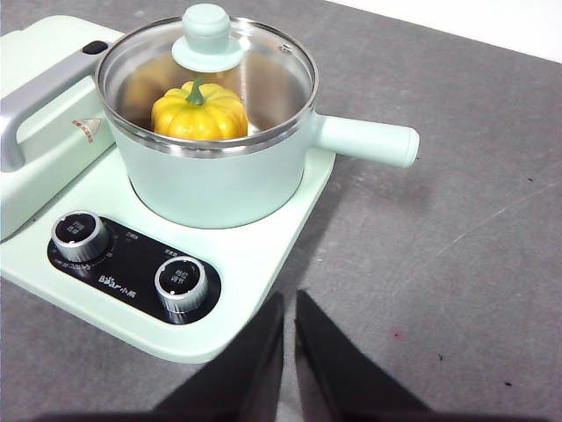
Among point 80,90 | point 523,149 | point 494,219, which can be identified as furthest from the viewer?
point 523,149

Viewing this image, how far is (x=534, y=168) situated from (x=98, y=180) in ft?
1.53

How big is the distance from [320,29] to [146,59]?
1.279 feet

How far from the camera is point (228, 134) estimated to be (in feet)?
1.06

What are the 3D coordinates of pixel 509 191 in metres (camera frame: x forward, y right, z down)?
(0.439, 0.244, -0.020)

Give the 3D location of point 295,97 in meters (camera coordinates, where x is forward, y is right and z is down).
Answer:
(0.314, 0.006, -0.089)

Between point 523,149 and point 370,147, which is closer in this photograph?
point 370,147

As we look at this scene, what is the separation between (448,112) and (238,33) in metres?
0.32

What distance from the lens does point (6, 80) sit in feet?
1.17

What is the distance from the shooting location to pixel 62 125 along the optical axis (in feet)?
1.05

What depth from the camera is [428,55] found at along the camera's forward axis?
604mm

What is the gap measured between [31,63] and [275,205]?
27.2cm

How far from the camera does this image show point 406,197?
0.42 metres

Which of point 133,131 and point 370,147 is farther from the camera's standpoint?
point 370,147

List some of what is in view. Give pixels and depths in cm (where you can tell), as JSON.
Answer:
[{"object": "yellow-orange pumpkin", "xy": [199, 113], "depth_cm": 32.0}, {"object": "glass lid", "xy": [208, 71]}, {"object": "small steamer", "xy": [220, 180], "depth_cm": 27.1}, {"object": "chrome handle", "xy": [35, 100], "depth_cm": 28.7}]

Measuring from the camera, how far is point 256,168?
273 mm

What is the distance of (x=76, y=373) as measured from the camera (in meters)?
0.29

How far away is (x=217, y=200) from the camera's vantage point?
11.33 inches
